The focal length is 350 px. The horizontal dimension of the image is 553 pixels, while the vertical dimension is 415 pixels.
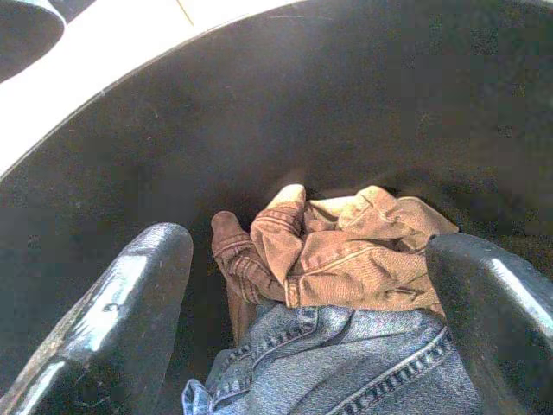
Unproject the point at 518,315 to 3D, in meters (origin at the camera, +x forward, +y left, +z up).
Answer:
(0.063, -0.043, -0.019)

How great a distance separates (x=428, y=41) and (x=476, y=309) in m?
0.115

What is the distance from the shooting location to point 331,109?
0.207 m

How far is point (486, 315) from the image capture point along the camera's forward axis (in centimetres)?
7.3

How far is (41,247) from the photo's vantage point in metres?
0.224

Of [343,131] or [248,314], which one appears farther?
[248,314]

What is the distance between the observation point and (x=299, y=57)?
0.613 ft

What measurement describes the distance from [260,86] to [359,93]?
5.8cm

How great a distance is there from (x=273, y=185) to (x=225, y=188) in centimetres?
3.6

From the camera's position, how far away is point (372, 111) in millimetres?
194

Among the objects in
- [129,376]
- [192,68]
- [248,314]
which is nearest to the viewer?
[129,376]

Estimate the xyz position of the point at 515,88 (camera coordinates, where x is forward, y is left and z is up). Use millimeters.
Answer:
(127, -86, 44)

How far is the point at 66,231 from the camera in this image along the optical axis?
0.231 meters

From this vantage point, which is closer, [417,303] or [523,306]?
[523,306]

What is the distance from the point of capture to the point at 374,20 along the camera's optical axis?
155 millimetres

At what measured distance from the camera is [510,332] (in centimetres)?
6.6

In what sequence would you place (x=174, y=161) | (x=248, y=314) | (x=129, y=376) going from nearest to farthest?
1. (x=129, y=376)
2. (x=174, y=161)
3. (x=248, y=314)

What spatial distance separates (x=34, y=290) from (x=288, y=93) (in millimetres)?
199

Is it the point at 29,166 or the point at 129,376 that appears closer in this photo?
the point at 129,376

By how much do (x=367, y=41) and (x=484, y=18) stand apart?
0.054 metres

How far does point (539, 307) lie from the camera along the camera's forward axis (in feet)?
0.201

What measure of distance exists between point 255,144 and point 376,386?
0.169m

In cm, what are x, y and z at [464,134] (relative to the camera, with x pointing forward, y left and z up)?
(16.4, -8.7, 3.5)
